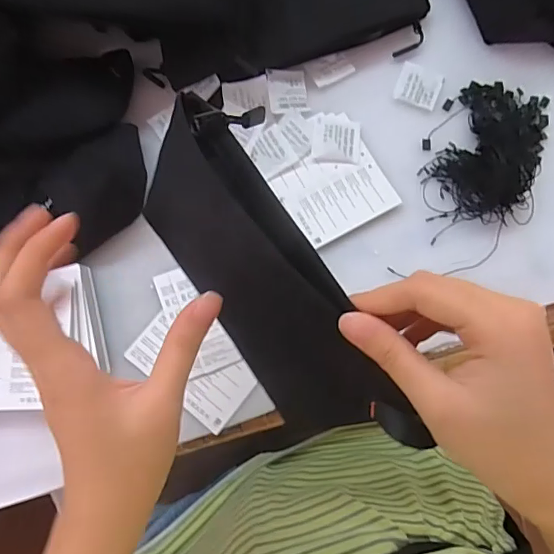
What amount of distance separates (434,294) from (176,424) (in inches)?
5.34

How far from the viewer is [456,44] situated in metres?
0.434

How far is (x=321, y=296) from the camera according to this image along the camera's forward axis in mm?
223

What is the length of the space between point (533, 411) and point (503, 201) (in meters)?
0.253

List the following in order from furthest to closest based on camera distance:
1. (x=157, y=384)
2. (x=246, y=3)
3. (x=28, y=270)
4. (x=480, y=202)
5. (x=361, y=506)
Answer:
(x=480, y=202), (x=246, y=3), (x=361, y=506), (x=157, y=384), (x=28, y=270)

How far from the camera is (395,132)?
1.381ft

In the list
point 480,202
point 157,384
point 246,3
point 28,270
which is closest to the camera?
point 28,270

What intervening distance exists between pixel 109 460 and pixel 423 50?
423mm

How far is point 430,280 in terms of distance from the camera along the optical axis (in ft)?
0.699

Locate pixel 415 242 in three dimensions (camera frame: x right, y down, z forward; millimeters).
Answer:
(119, -30, 401)

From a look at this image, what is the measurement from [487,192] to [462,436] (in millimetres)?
261

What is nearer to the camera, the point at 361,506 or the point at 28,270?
the point at 28,270

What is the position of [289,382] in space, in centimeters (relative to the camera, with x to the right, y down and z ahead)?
(0.7, 5.8, 25.6)

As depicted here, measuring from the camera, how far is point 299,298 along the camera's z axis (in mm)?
228

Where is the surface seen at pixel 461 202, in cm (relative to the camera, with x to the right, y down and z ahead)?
(16.0, -6.4, 40.5)

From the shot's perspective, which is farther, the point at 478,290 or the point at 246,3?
the point at 246,3

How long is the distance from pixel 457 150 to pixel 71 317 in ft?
1.163

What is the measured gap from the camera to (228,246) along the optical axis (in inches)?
9.31

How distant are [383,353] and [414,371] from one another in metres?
0.015

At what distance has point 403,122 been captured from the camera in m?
0.423

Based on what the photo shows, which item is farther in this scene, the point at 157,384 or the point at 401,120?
the point at 401,120

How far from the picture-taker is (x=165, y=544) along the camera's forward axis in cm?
37.3

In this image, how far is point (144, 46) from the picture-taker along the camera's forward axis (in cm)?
43.3
